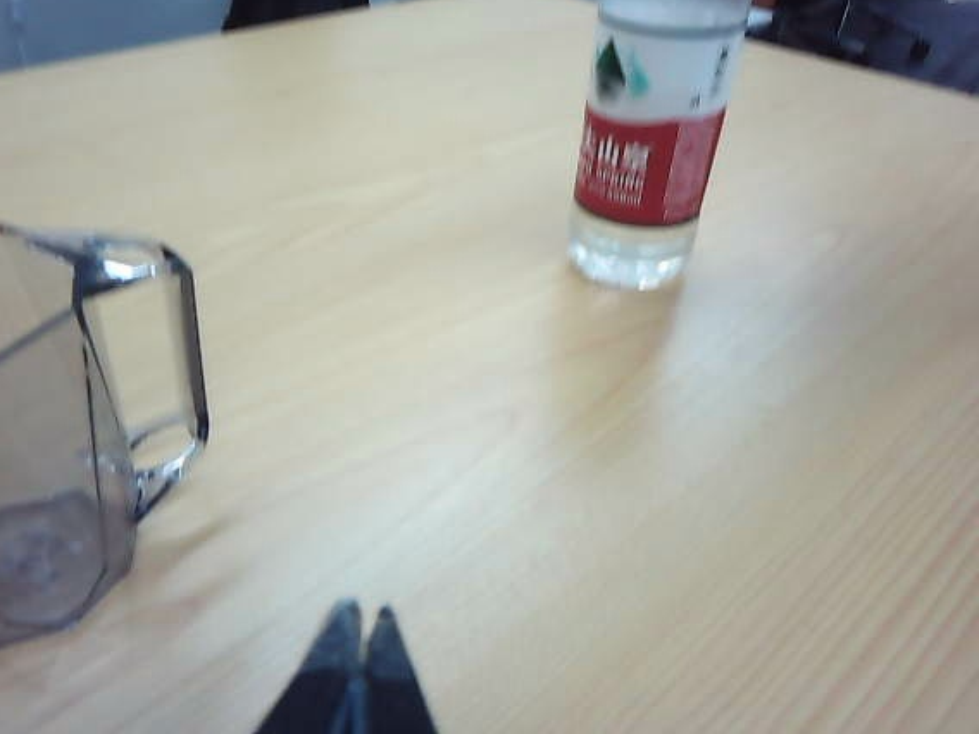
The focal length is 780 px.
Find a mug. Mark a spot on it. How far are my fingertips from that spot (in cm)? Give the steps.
Where the fingertips would meet: at (365, 636), depth ≈ 9.5 cm
Mug: at (23, 426), depth ≈ 18.7 cm
Forward = object depth - fingertip depth = 18.7 - 9.5 = 9.2 cm
Right of the fingertips ≈ -9.1 cm
Down from the fingertips ≈ -1.3 cm
Total distance = sqrt(forward^2 + right^2 + down^2) = sqrt(9.2^2 + (-9.1)^2 + (-1.3)^2) = 13.0 cm
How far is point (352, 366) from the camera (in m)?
0.338
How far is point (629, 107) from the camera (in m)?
0.342
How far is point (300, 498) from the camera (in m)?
0.275
